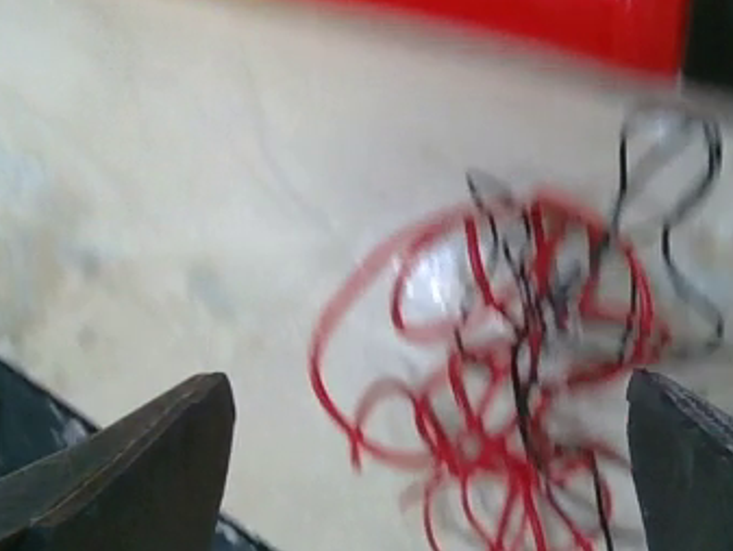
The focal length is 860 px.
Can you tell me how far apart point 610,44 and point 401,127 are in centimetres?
8.1

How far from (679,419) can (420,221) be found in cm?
15.4

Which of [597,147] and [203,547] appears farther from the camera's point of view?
[597,147]

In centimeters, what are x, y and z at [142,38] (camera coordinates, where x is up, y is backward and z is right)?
(8.4, -31.2, -7.9)

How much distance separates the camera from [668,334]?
227 millimetres

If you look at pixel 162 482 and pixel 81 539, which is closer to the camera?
pixel 81 539

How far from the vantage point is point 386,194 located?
0.877ft

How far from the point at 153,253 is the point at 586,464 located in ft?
0.554

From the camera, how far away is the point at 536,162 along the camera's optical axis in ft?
0.798

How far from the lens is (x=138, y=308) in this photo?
1.044ft

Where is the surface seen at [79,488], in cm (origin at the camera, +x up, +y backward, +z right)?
(-2.3, -9.4, -3.1)

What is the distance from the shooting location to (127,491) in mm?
101

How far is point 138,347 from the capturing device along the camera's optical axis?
319mm

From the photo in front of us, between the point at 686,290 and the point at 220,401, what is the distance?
0.453ft

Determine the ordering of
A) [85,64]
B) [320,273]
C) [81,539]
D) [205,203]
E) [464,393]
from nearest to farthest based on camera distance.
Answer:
[81,539] < [464,393] < [320,273] < [205,203] < [85,64]

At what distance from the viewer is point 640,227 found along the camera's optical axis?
0.230 metres

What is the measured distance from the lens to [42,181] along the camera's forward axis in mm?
339

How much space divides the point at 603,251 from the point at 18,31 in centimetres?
24.3

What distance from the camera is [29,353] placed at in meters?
0.347

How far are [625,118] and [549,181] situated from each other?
2.7 centimetres

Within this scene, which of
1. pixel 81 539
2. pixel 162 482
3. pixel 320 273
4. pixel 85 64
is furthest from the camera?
pixel 85 64

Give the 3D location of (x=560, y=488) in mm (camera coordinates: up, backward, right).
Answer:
(-62, -243, 56)

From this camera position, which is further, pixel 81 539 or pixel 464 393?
pixel 464 393
